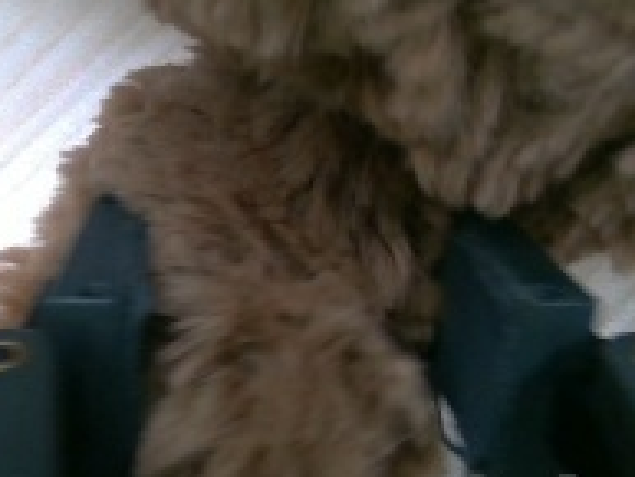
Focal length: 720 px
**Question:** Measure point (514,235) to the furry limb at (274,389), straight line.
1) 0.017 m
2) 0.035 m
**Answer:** 2)

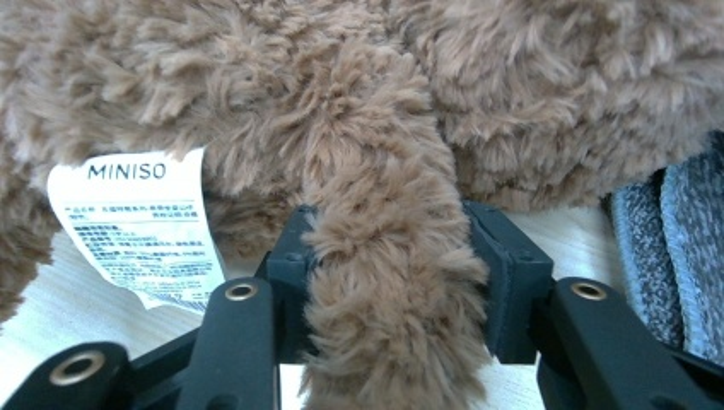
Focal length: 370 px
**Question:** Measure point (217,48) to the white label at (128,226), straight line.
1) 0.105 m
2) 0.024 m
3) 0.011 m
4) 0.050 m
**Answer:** 4)

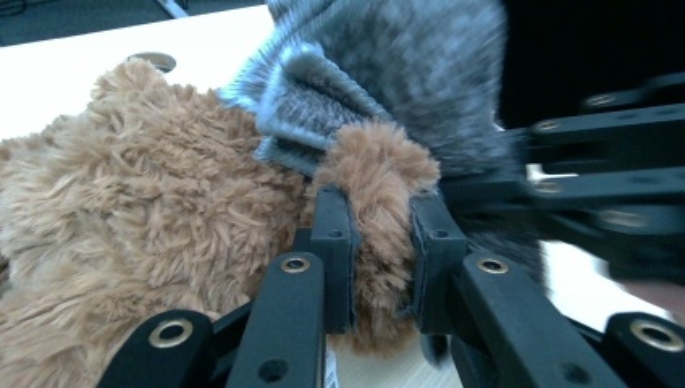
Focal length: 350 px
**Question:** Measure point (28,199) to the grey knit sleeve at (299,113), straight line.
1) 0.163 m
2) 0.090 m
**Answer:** 2)

